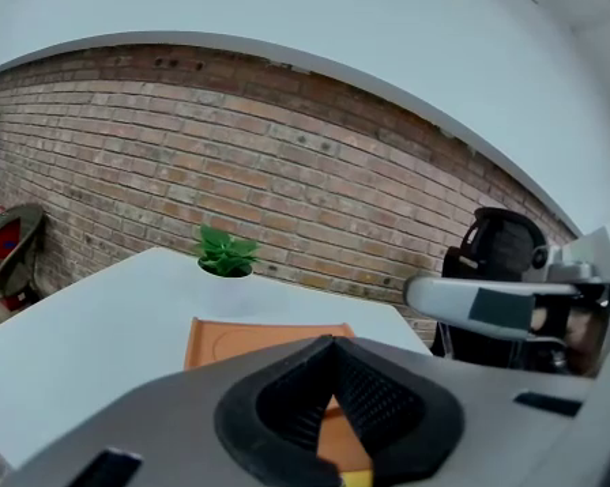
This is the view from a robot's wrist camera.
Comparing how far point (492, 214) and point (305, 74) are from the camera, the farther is point (305, 74).
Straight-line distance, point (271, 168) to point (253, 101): 25 cm.
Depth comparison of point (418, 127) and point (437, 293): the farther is point (418, 127).
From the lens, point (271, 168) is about 68 cm away.
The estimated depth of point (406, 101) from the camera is 55 cm.
